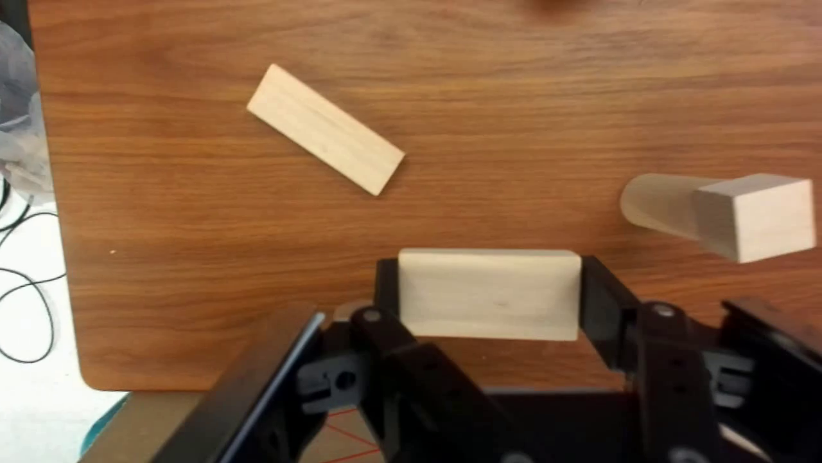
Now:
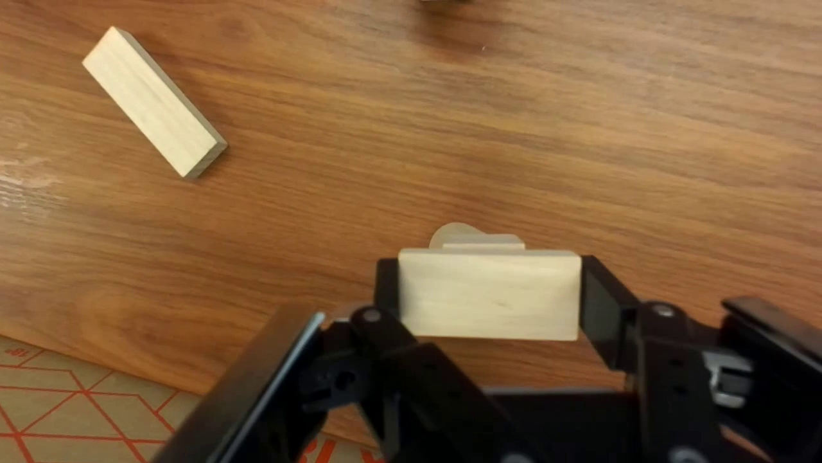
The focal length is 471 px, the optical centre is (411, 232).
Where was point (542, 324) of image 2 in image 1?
moved
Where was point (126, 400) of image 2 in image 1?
hidden
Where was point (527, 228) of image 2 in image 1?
[708, 164]
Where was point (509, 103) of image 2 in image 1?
[675, 50]
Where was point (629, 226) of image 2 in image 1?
[802, 139]
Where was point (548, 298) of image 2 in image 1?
moved
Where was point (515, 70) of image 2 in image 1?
[676, 17]
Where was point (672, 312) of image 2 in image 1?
on the gripper
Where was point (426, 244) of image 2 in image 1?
[616, 201]
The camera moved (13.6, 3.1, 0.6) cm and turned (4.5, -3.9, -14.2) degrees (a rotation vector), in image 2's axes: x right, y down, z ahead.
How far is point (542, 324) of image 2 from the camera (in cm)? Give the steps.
Match in image 1: it moved, so can't triangulate
Depth ≈ 16.3 cm
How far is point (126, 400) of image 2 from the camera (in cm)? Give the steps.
Match in image 1: hidden, so can't triangulate
Depth ≈ 29.7 cm
